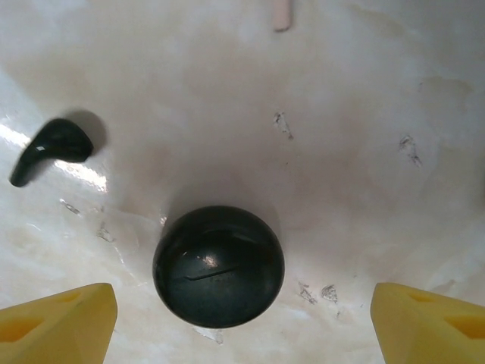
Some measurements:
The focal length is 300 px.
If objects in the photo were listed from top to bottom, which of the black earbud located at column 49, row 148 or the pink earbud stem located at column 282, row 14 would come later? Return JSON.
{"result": "the black earbud"}
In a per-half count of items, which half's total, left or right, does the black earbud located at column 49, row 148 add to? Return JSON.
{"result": "left"}
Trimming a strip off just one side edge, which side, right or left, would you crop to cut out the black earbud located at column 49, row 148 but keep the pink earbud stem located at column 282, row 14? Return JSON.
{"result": "left"}
